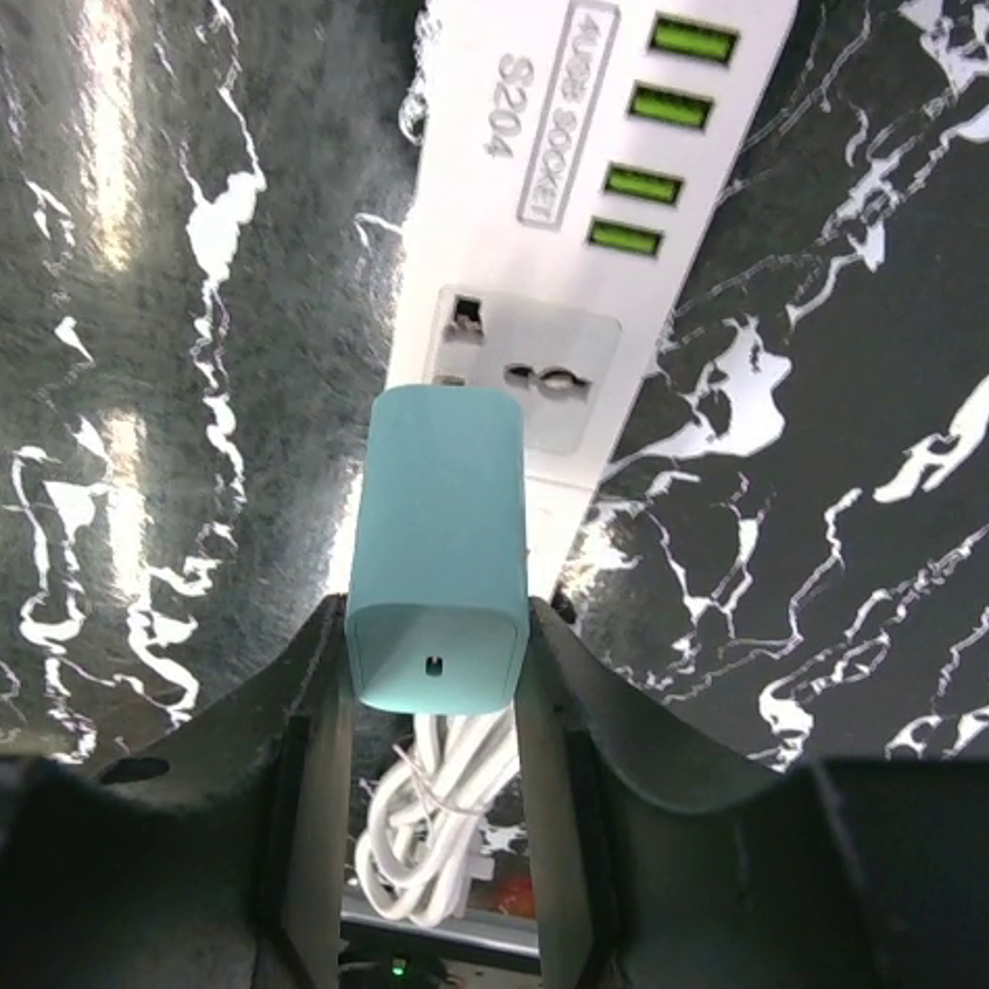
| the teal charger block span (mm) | 55 |
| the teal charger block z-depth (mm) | 119 |
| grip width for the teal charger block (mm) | 26 |
